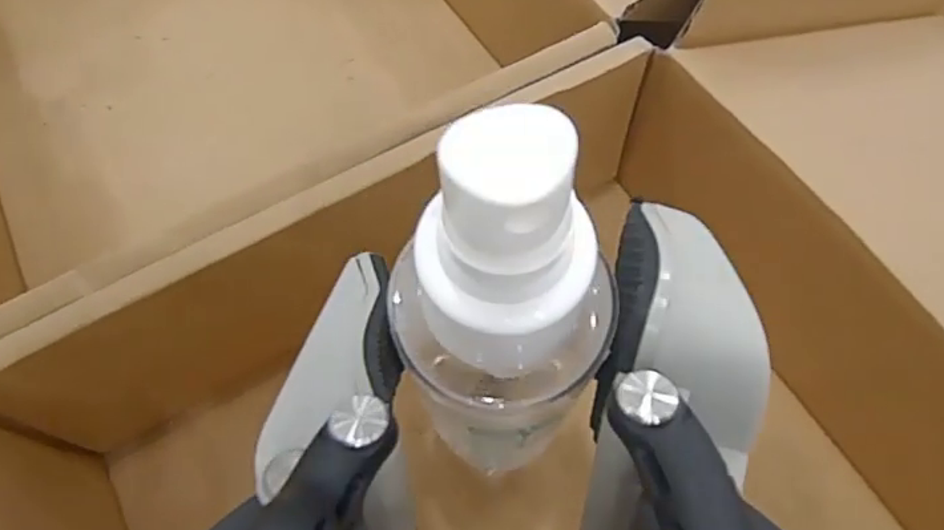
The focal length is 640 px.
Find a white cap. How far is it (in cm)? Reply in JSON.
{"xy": [508, 253], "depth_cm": 8.4}
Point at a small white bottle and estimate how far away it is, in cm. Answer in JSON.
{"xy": [501, 315], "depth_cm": 9.0}
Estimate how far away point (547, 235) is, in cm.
8.4
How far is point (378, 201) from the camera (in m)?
0.179
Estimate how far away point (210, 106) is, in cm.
26.5
